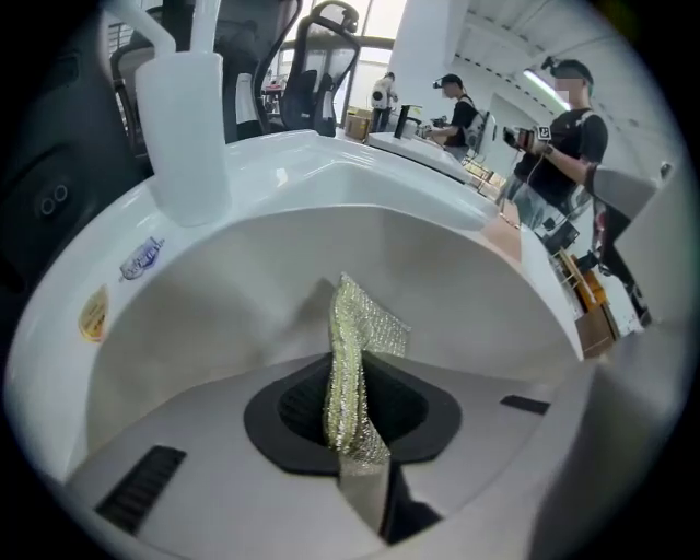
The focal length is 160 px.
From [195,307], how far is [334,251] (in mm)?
116

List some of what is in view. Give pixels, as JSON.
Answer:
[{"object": "scrubber", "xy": [358, 351]}]

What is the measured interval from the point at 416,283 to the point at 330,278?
0.081 m

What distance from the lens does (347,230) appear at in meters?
0.139

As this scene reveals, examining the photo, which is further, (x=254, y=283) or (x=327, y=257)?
(x=327, y=257)

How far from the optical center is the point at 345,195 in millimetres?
246

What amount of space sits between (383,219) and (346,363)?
0.117 metres

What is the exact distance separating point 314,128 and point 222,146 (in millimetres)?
941

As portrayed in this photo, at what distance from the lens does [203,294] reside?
0.090m

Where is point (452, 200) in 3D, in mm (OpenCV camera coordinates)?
(154, -109, 206)

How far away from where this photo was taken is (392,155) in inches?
9.30

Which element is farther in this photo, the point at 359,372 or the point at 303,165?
the point at 303,165

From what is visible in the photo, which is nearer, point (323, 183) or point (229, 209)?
point (229, 209)

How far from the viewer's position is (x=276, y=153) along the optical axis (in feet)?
0.589

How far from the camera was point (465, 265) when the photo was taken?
0.420ft

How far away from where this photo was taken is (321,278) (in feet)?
0.495

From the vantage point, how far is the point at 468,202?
0.208m

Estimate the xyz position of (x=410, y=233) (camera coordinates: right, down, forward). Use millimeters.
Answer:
(56, -37, 139)
